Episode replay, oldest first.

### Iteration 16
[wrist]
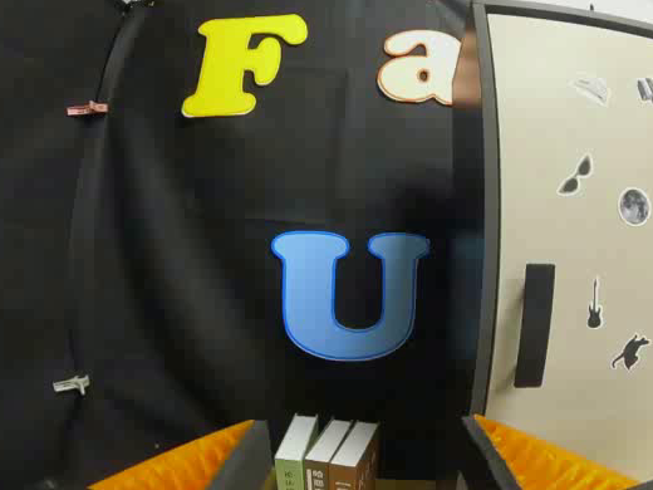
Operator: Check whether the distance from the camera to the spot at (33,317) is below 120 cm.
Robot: yes
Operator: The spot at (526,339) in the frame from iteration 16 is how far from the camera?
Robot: 34.1 cm

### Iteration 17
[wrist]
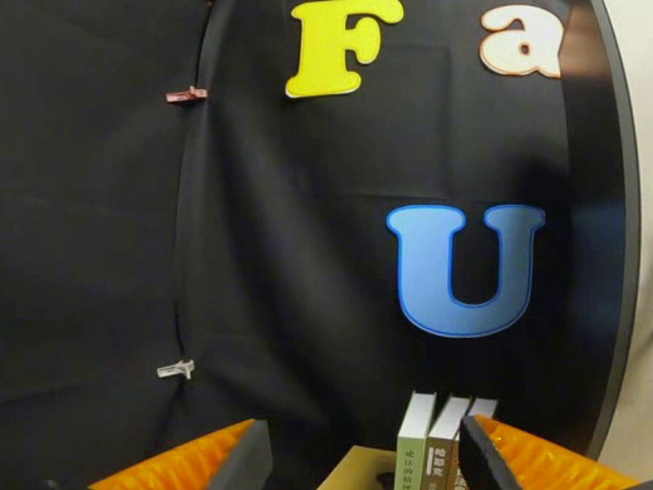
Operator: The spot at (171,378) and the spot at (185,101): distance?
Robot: 71.5 cm
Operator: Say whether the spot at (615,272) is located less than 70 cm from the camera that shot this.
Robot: yes

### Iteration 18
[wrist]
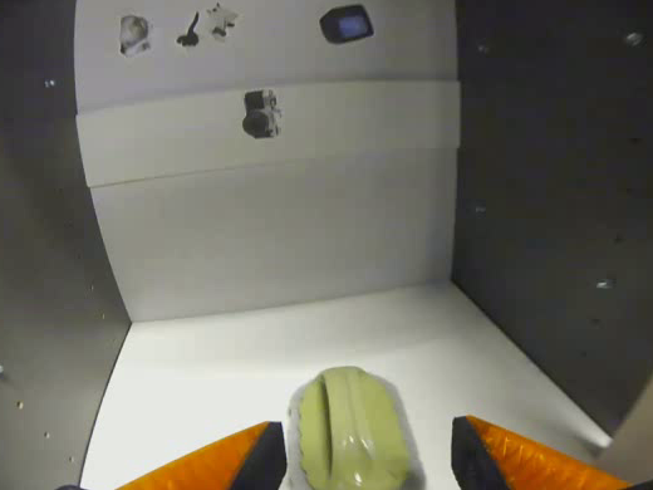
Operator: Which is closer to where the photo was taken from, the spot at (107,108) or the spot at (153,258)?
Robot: the spot at (107,108)
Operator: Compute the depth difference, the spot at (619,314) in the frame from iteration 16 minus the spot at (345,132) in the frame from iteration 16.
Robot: -52.6 cm

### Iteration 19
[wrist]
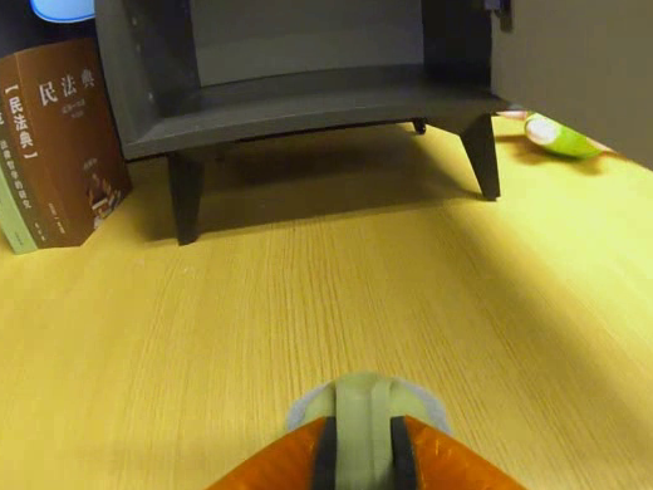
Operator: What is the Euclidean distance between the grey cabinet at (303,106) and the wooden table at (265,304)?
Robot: 20.3 cm

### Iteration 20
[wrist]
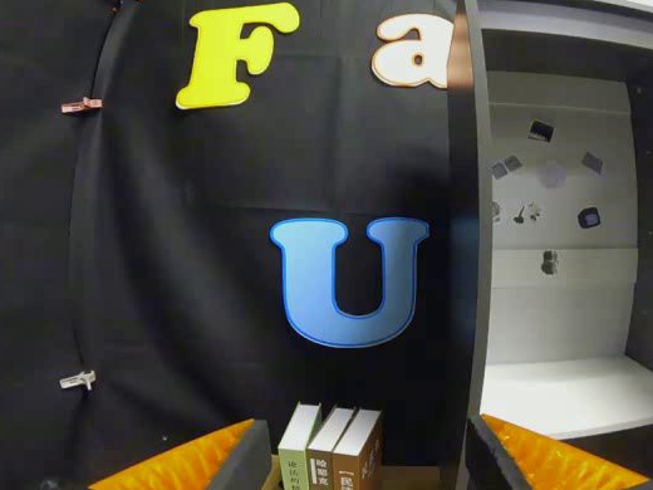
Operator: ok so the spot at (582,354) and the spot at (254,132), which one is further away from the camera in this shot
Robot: the spot at (254,132)
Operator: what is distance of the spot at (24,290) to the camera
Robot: 62.0 cm
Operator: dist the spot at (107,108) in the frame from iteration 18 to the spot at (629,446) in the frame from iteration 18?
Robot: 48.1 cm
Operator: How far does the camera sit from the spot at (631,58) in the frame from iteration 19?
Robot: 15.9 cm
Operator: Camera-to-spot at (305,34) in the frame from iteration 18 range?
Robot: 31.4 cm
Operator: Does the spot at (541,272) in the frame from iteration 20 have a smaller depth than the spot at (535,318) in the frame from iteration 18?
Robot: no
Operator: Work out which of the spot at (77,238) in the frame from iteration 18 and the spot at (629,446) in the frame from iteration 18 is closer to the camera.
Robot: the spot at (629,446) in the frame from iteration 18
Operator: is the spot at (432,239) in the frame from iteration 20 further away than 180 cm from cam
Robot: no
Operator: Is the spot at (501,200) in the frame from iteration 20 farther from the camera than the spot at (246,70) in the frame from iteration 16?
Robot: no
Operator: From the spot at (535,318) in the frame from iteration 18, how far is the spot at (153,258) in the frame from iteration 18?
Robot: 34.8 cm
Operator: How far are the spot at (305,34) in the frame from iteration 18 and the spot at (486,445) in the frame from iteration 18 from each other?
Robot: 36.2 cm
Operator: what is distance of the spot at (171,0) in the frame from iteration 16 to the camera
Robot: 86.7 cm
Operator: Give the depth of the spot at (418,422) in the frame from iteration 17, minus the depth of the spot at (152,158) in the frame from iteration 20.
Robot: -28.6 cm
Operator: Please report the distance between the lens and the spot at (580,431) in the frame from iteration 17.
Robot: 40.1 cm
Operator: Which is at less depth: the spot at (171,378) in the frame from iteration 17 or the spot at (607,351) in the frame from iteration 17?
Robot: the spot at (607,351) in the frame from iteration 17
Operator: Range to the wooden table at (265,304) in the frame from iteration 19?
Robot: 32.1 cm
